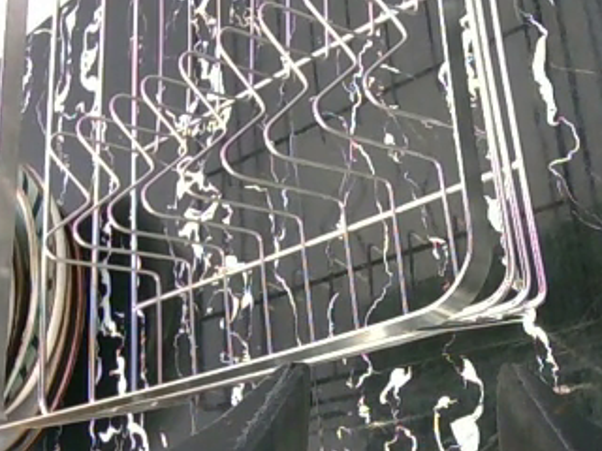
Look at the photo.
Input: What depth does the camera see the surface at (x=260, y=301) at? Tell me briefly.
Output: In this image, the depth of the surface at (x=260, y=301) is roughly 446 mm.
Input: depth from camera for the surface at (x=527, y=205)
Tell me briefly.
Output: From the viewpoint of this photo, the surface at (x=527, y=205) is 335 mm away.
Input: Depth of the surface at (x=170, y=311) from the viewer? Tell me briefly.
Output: In this image, the depth of the surface at (x=170, y=311) is roughly 503 mm.
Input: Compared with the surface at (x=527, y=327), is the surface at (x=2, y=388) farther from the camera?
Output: Yes.
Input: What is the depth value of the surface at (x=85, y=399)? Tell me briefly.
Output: In this image, the depth of the surface at (x=85, y=399) is roughly 540 mm.
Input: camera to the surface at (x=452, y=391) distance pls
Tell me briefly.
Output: The estimated depth of the surface at (x=452, y=391) from the camera is 341 mm.
